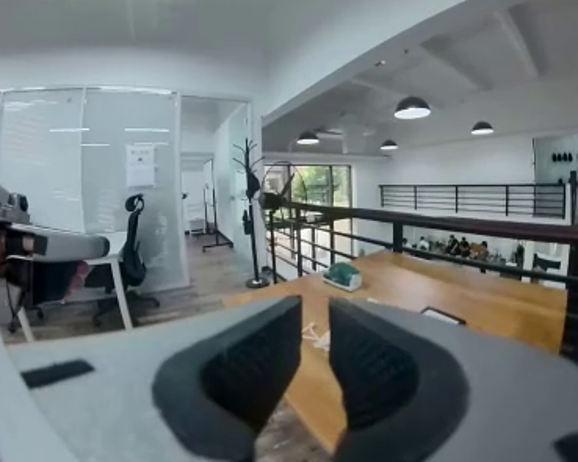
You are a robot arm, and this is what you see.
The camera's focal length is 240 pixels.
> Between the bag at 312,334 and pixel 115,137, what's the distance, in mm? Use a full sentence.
The distance of the bag at 312,334 from pixel 115,137 is about 2788 millimeters.
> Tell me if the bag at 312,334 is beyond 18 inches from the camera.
yes
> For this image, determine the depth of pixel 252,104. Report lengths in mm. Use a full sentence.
The z-distance from the camera to pixel 252,104 is 2820 millimeters.
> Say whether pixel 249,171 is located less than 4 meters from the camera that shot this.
yes
